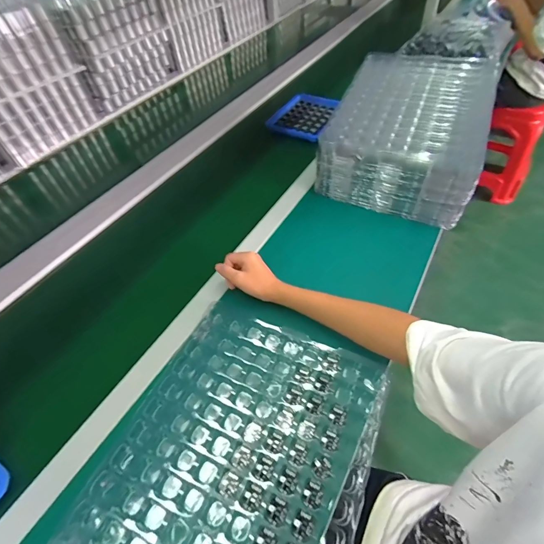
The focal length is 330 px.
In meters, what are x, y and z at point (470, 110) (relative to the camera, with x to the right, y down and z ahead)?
(0.387, -0.316, 0.606)

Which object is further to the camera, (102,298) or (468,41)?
(468,41)

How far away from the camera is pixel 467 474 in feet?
0.931

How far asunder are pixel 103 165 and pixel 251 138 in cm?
56.6

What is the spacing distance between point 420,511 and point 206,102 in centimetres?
146.2

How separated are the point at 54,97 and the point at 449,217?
1051mm

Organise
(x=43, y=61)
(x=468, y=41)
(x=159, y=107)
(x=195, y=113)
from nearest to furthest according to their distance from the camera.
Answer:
(x=43, y=61) → (x=468, y=41) → (x=159, y=107) → (x=195, y=113)

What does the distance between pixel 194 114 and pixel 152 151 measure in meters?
0.253

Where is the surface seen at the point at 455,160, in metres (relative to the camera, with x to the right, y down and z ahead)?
(0.329, -0.200, 0.562)

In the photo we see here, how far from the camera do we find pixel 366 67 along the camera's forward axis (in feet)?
2.343

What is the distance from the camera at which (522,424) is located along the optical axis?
0.235 metres

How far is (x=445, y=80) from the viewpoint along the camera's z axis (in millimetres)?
674

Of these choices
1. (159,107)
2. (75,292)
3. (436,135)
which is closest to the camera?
(436,135)

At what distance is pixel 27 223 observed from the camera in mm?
975

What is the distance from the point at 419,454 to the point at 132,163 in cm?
137.9

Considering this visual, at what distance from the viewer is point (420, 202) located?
0.622 meters

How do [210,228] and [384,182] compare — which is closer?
[384,182]

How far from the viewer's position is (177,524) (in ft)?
1.302

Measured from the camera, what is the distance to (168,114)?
1231 millimetres

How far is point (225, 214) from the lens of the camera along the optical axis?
77.1 centimetres

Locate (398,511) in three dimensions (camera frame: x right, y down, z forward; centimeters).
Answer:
(18.5, 34.6, 48.6)

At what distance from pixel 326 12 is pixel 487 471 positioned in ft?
6.602
